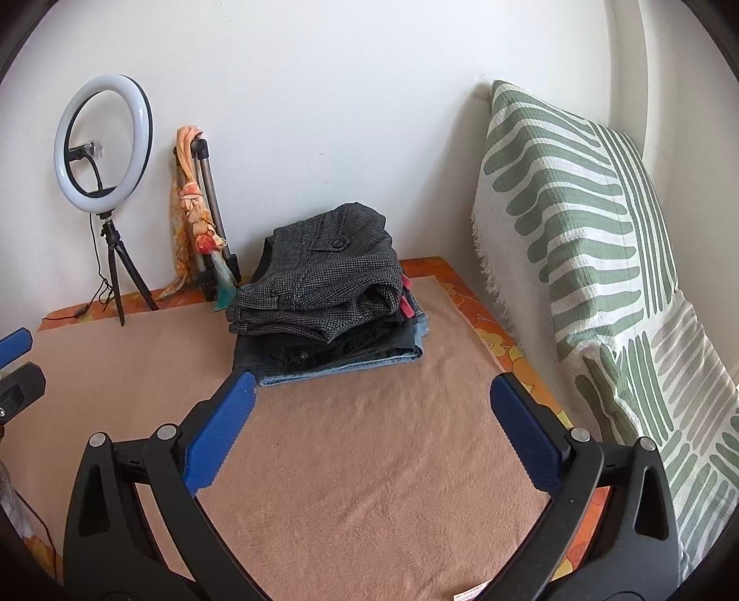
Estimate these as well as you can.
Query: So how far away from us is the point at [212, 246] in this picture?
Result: That's 41.4 centimeters.
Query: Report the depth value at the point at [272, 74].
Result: I'd say 36.0 centimeters.
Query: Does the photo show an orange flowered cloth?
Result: yes
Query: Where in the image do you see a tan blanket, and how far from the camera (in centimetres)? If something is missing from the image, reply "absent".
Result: [370, 463], 26.7 centimeters
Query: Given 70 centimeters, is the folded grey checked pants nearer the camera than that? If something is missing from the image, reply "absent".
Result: yes
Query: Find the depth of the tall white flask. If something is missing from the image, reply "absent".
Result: absent
